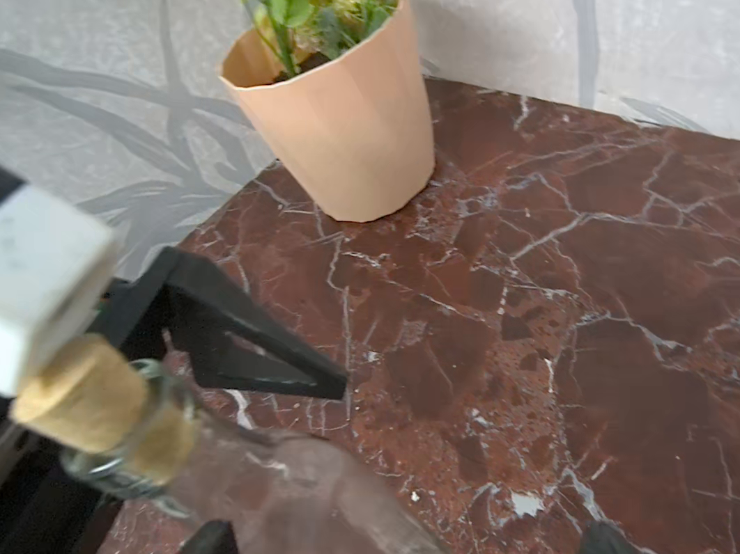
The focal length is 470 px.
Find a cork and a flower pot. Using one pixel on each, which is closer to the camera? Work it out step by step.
Cork: at (86, 399), depth ≈ 10.6 cm
Flower pot: at (341, 120), depth ≈ 43.0 cm
Compare the depths: 10.6 < 43.0
Closer: cork
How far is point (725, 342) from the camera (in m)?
0.337
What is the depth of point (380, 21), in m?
0.418
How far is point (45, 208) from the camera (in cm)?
10.1
